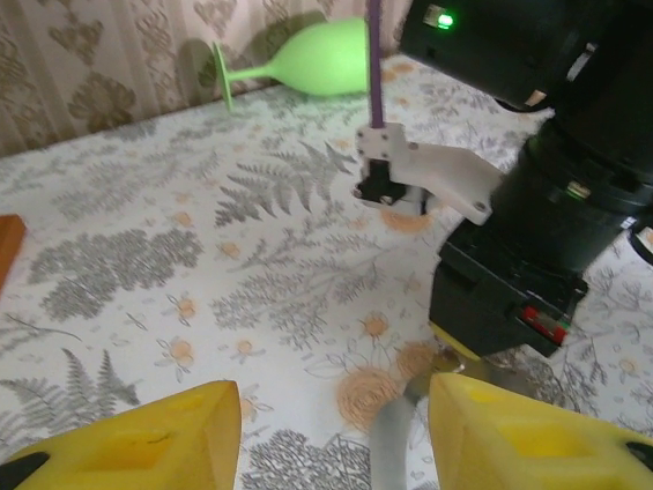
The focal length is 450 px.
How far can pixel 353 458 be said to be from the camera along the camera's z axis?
256 mm

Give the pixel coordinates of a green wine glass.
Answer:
(323, 60)

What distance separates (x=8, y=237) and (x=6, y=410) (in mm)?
144

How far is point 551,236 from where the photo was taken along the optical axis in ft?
0.638

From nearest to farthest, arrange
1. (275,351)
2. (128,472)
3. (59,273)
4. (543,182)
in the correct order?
(128,472) < (543,182) < (275,351) < (59,273)

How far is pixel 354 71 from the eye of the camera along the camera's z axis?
500mm

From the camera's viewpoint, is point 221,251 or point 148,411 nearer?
point 148,411

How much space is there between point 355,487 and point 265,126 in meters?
0.370

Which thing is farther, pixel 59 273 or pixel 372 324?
pixel 59 273

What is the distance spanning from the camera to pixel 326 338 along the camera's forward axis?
12.21 inches

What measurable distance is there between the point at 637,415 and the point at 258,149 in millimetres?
380

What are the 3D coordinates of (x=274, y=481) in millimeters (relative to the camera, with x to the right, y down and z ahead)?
(-28, 129, 247)

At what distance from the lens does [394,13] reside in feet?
1.975

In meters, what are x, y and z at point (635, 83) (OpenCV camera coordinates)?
(0.108, -0.056, 0.154)

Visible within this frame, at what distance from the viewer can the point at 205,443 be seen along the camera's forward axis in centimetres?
7.1

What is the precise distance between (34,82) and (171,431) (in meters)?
0.488

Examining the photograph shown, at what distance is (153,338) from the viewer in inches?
12.11

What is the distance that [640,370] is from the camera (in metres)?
0.295
